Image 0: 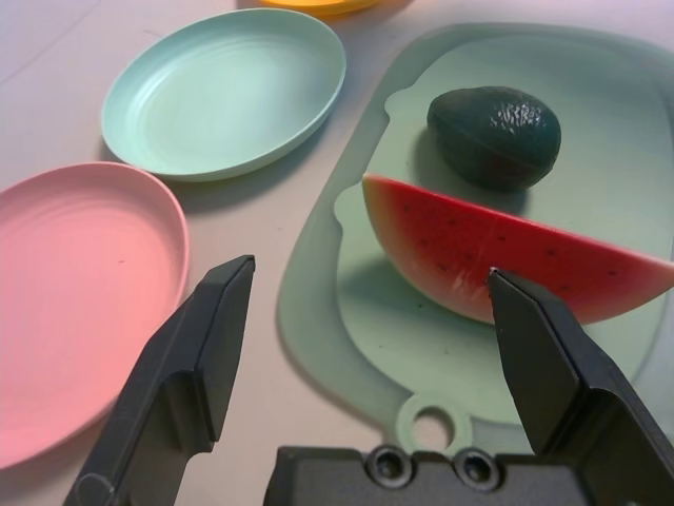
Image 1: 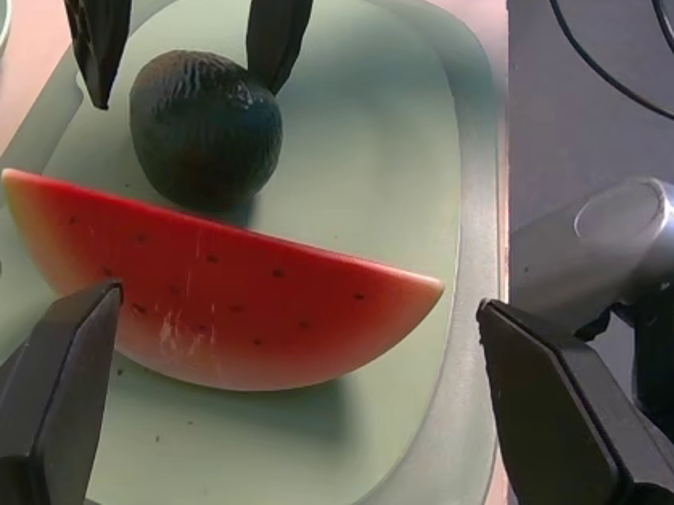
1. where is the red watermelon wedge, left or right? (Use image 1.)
left
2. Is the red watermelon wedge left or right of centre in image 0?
right
